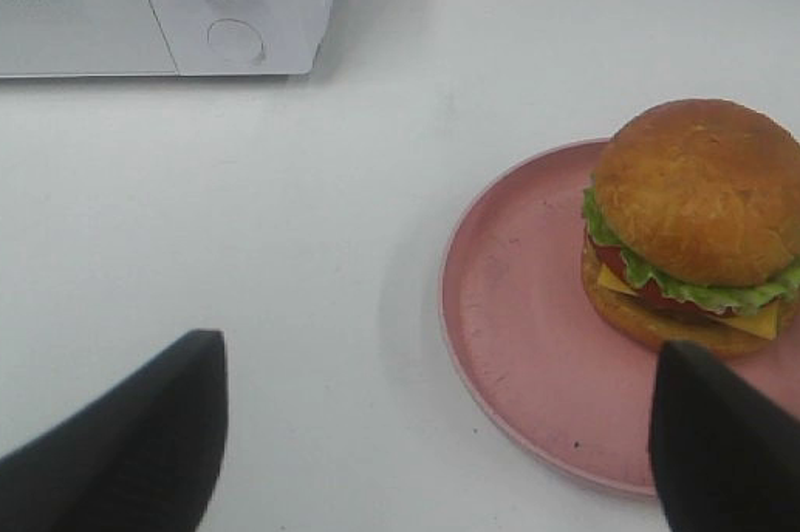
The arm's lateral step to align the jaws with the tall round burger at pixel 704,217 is 11.2 centimeters to the right.
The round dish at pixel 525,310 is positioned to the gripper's right.
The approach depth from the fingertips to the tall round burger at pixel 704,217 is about 19.7 centimeters.
